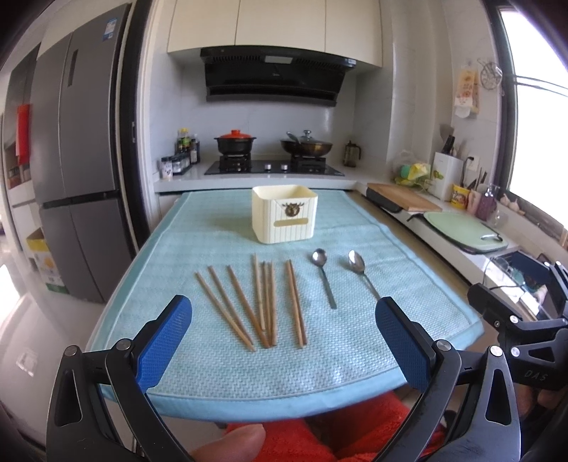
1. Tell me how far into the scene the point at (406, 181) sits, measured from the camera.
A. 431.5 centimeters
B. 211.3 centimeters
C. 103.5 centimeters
C
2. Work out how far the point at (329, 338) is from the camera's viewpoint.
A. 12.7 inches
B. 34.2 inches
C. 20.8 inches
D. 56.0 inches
A
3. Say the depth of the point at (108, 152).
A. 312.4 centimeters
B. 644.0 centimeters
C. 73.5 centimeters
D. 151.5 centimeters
C
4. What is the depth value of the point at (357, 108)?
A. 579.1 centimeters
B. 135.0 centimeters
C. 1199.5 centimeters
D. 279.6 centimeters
B
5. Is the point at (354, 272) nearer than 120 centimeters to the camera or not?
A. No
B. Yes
B
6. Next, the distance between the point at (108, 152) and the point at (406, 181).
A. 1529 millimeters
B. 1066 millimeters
A
